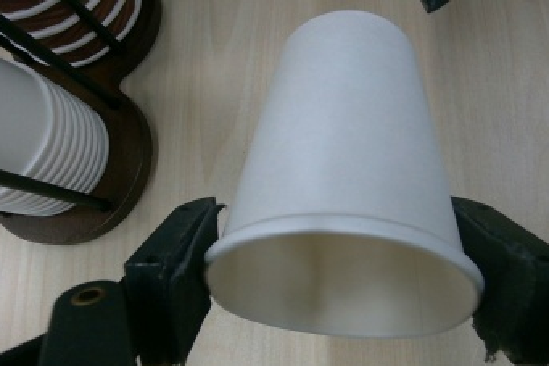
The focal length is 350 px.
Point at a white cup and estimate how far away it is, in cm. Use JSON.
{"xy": [366, 223], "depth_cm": 5.7}
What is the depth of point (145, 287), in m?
0.063
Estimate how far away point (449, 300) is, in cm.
7.8
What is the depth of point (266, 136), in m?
0.078
